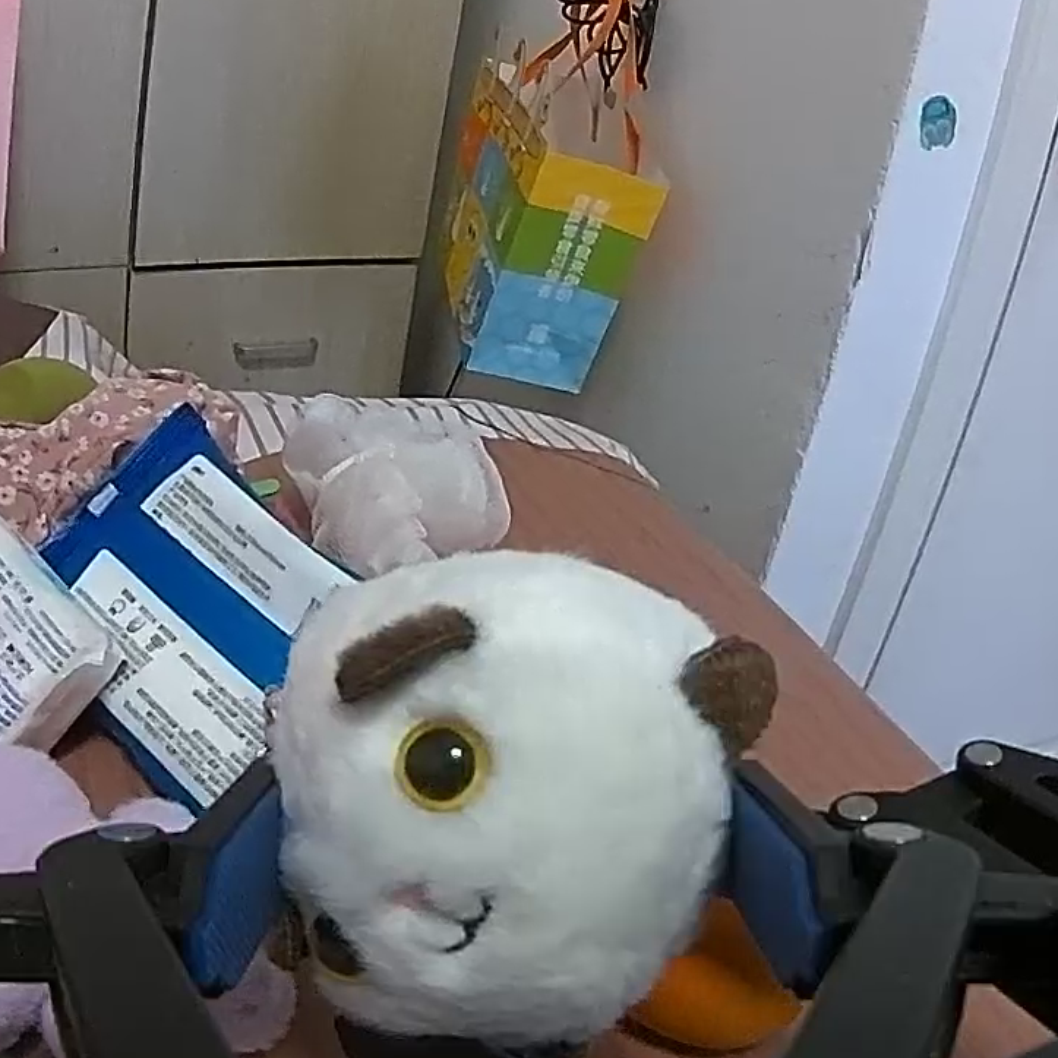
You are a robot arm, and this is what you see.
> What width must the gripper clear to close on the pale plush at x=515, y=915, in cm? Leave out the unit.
5.8
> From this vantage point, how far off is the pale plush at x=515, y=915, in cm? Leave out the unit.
12.2
